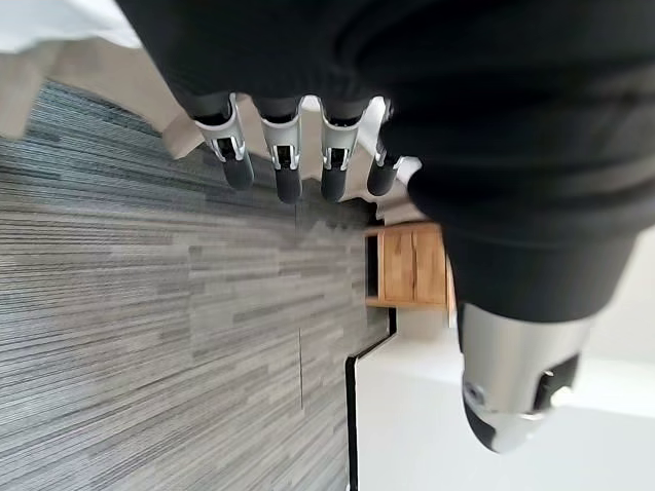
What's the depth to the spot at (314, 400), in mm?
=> Somewhere near 1188 millimetres.
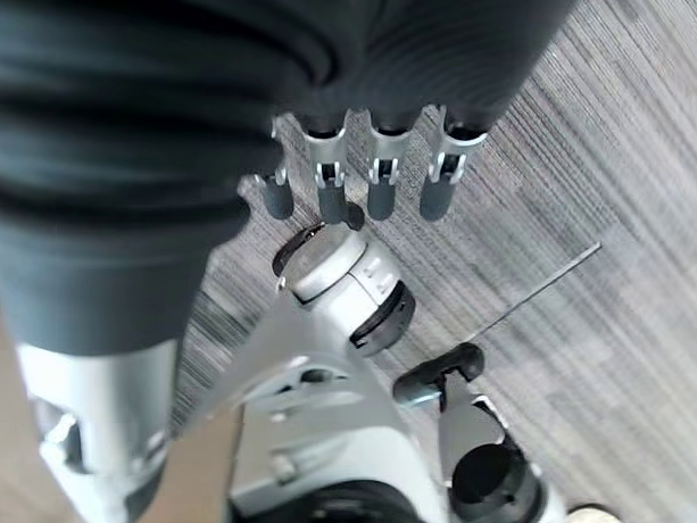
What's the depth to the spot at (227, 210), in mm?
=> Somewhere near 61 millimetres.
